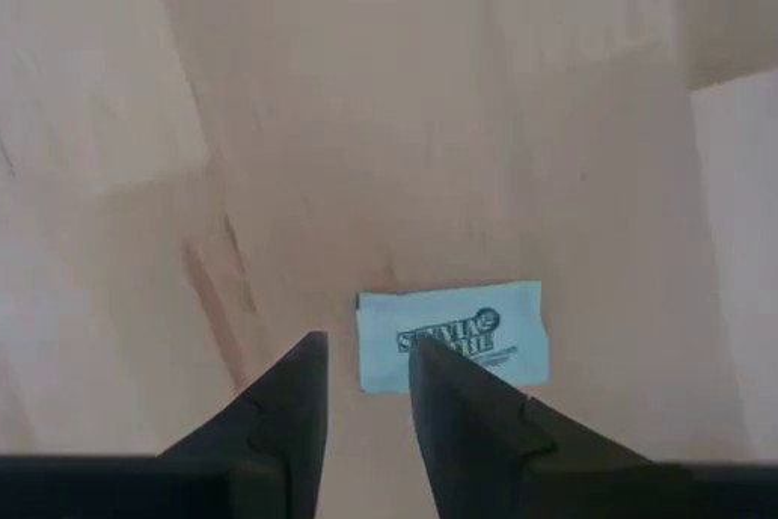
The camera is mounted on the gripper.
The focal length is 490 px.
Looking at the image, is the green packet situated on the gripper's left or right? Reply in plain English.
Answer:
Pretty sure it's right.
What's the along-axis gap between the gripper tips and the green packet? Report lengths in cm. Reply in plain English.
Answer:
The green packet is 3.8 cm ahead.
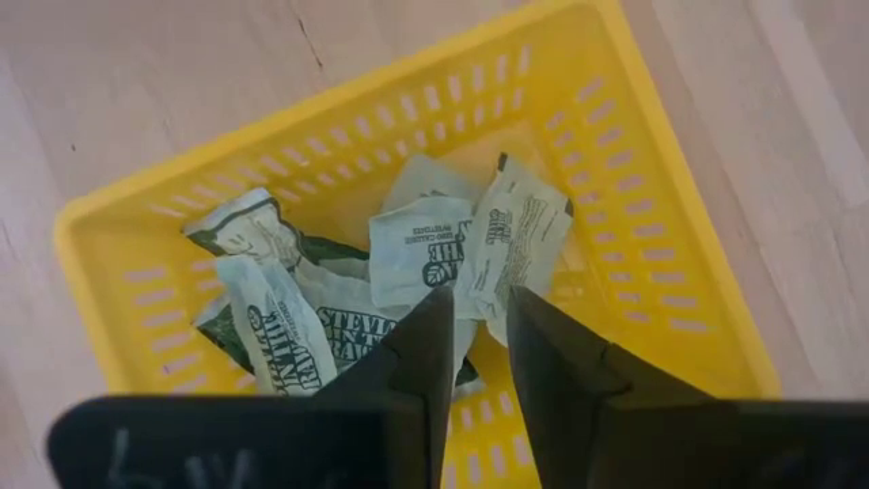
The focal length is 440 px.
Looking at the image, is the packet at (279,328) situated on the gripper's left or right? Reply in plain English.
Answer:
Pretty sure it's left.
What's the along-axis gap between the gripper tips and the yellow tray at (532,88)? Report lengths in cm. Reply in plain English.
Answer:
The yellow tray is 4.9 cm ahead.
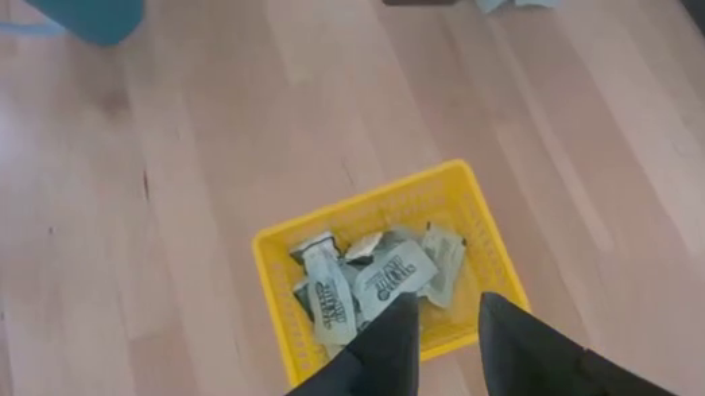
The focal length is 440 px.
What's the along-axis gap between the gripper tips and the yellow tray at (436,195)? Report lengths in cm. Reply in plain English.
Answer:
The yellow tray is 21.0 cm ahead.
